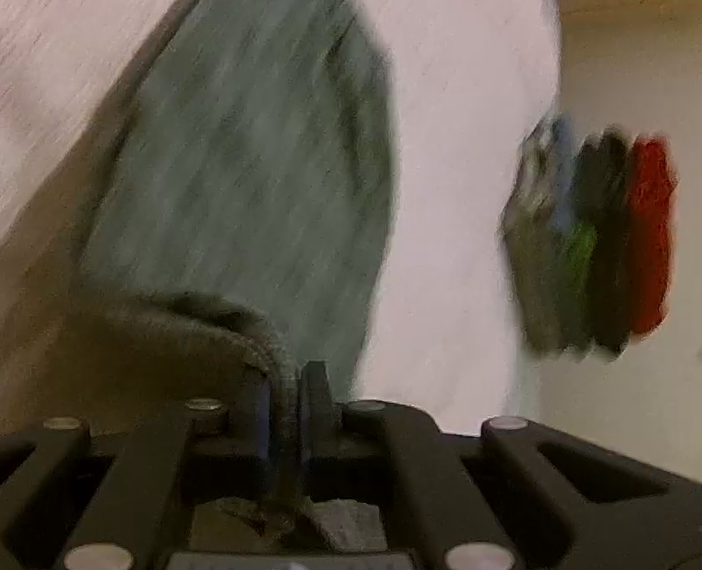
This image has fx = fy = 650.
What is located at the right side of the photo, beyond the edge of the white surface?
It is a row of several bundled items that look like rolled or folded cloths in various colors.
How far are the green cloth at x=265, y=152 and the spot at x=525, y=222 from each other? Answer in mm. Return JSON.
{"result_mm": 661}
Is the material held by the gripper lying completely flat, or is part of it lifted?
Part of it is lifted and folded up where the gripper is pinching it.
Camera distance of the spot at x=30, y=294? Answer in mm. Return JSON.
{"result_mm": 205}
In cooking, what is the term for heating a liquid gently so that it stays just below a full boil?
Simmering
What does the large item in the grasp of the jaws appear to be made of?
Soft woven or knitted fabric
